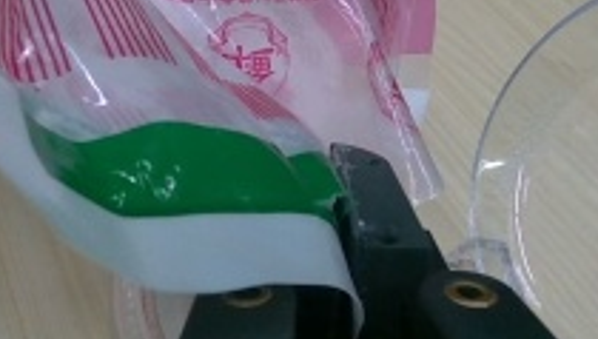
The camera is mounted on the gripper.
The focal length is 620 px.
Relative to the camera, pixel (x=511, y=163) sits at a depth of 15.7 centimeters.
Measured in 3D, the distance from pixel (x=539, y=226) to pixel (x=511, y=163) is 16.7 centimeters.
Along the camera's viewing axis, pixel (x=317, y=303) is 7.8 centimeters out.
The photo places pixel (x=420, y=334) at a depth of 7.2 centimeters.
